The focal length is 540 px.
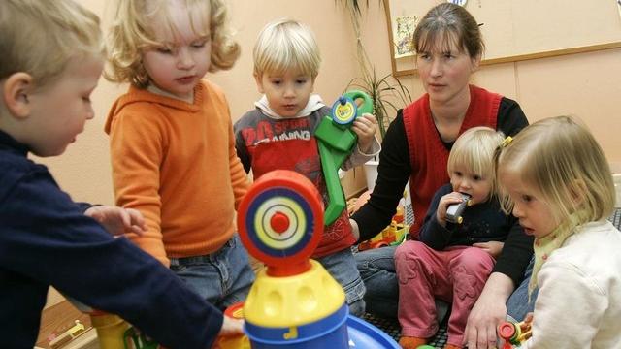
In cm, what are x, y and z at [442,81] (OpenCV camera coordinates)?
(32, -23, 132)

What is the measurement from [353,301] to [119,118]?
0.68 meters

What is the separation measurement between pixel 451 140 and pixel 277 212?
866 mm

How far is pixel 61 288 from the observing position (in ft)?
1.99

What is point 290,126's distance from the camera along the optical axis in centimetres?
123

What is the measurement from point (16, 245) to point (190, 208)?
0.36m

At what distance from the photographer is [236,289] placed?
1.00m

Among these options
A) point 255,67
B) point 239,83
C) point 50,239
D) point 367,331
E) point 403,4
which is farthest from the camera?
point 403,4

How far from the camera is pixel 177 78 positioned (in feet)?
2.87

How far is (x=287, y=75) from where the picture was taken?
116 centimetres

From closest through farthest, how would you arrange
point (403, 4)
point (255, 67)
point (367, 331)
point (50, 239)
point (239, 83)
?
point (50, 239), point (367, 331), point (255, 67), point (239, 83), point (403, 4)

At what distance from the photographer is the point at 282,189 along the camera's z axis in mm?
618

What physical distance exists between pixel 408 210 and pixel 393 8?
3.25ft

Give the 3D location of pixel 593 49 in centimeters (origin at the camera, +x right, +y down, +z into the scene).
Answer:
(113, -50, 216)

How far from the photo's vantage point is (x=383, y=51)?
2633 mm

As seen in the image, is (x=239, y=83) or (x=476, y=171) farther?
(x=239, y=83)

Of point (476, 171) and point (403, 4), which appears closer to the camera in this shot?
point (476, 171)

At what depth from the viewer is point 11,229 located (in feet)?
1.86

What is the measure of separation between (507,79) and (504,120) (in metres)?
1.08

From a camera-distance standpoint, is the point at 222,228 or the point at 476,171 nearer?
the point at 222,228

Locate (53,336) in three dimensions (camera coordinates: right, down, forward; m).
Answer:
(-0.64, 0.40, 1.34)

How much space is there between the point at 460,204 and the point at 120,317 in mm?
824

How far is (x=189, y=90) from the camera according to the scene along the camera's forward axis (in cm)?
93
